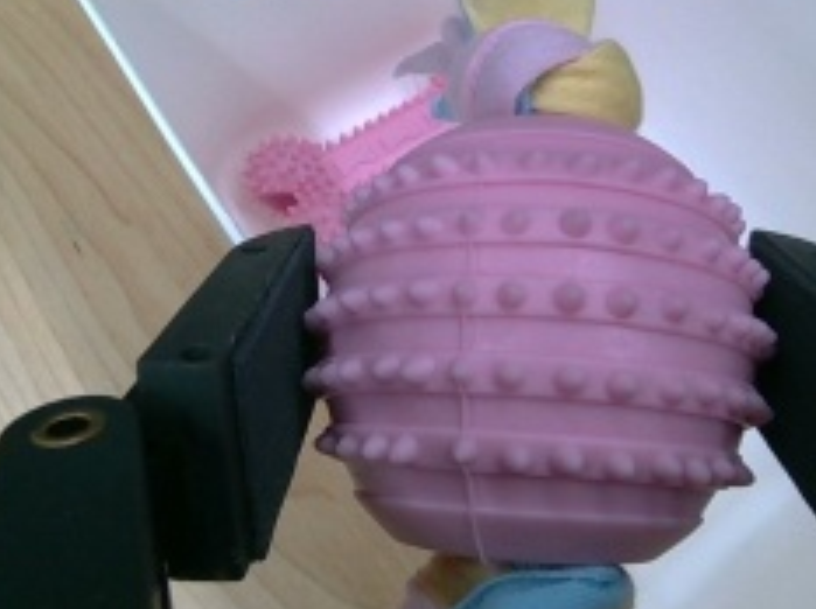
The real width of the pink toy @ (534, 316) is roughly 5 cm.
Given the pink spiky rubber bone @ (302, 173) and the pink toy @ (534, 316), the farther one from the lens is the pink spiky rubber bone.
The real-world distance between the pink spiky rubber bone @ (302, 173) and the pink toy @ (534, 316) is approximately 22 cm.
